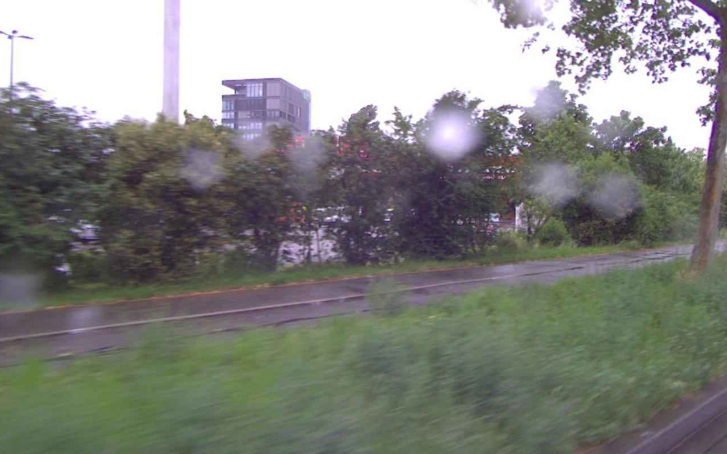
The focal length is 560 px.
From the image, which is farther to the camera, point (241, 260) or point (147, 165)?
point (241, 260)

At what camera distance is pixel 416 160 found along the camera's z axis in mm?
15992

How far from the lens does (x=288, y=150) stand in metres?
13.8

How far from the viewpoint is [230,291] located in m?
10.0

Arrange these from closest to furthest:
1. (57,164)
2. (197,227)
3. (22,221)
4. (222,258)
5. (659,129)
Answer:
(22,221) < (57,164) < (197,227) < (222,258) < (659,129)

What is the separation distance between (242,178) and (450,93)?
23.3 ft

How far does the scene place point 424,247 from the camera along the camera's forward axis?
16452mm

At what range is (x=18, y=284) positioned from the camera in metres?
9.07

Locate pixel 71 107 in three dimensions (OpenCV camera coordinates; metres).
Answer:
(-5.39, -2.12, 10.24)

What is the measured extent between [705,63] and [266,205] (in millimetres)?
19679

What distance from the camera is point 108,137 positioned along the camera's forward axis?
1047 centimetres

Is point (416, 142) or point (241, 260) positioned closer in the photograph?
point (241, 260)

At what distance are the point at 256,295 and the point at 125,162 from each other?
3.24m

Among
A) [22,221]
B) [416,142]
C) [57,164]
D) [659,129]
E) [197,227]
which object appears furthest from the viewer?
[659,129]

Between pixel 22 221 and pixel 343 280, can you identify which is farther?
pixel 343 280

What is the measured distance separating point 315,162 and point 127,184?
5.69 meters

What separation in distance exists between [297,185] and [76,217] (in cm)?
504

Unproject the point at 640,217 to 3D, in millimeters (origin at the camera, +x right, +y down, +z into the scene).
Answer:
(11842, -400, 24120)

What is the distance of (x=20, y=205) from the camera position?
8.94 metres

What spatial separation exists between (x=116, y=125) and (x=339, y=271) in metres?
5.28

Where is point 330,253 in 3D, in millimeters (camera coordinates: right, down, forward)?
(-799, 617, 13810)

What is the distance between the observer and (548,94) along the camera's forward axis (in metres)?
35.5

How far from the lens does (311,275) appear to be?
1179 cm
